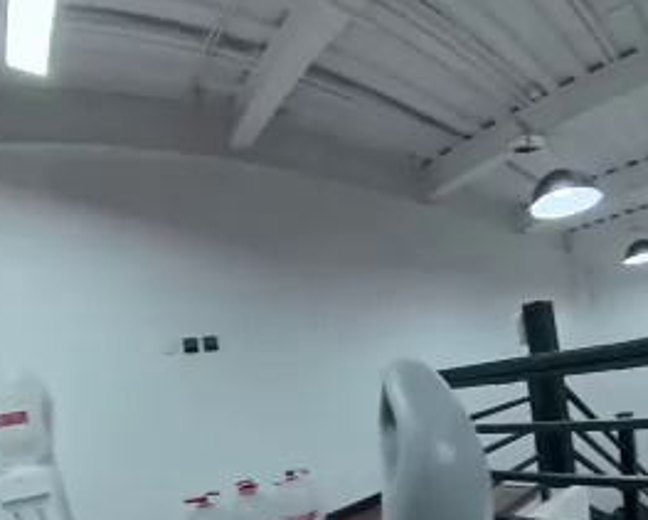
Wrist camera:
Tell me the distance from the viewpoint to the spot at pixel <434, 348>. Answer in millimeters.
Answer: 3333 millimeters
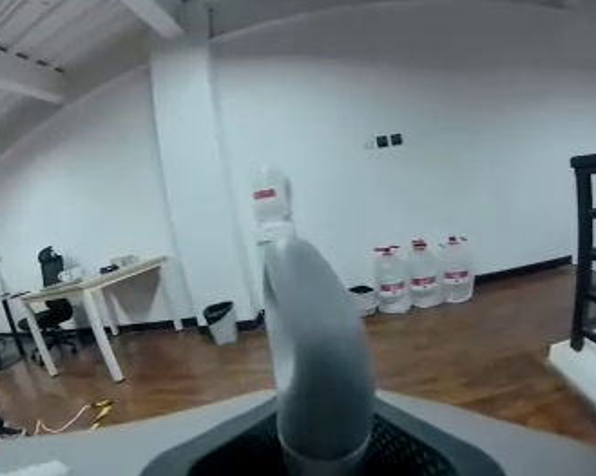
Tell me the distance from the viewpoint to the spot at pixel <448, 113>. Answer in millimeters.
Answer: 2033 millimeters
